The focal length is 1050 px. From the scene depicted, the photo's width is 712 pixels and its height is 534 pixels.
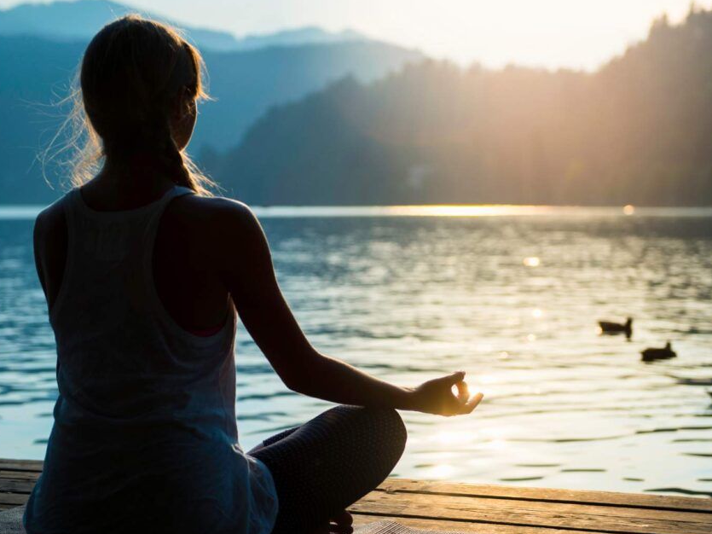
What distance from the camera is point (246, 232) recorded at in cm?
274

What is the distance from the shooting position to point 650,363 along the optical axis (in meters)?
18.9

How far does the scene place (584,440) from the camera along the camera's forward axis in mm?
12079

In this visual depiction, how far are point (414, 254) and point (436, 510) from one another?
183 feet

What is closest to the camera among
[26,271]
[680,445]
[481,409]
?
[680,445]

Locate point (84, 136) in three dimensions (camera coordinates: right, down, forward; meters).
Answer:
(-0.86, -0.41, 3.31)

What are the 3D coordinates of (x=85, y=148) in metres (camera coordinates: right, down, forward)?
(-0.81, -0.35, 3.14)

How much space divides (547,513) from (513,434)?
759 centimetres

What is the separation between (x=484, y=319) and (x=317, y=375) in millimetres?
24418

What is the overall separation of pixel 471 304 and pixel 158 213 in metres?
29.2

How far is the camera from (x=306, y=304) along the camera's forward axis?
3162cm

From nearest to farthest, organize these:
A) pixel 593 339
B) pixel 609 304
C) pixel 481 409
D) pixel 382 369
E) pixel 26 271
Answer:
1. pixel 481 409
2. pixel 382 369
3. pixel 593 339
4. pixel 609 304
5. pixel 26 271

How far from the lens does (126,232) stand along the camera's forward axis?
2.76 metres

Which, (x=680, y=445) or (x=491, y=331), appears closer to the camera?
(x=680, y=445)

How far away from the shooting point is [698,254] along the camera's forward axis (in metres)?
57.0

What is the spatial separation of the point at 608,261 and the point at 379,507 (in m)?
49.6

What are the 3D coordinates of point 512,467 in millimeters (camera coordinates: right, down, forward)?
(1611, 2062, 10714)

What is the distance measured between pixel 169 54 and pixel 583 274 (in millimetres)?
43071

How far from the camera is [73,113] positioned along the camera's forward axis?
10.1ft

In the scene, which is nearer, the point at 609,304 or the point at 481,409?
the point at 481,409

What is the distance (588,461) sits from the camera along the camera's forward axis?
11003 mm

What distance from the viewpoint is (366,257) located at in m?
57.7

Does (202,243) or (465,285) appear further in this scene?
(465,285)
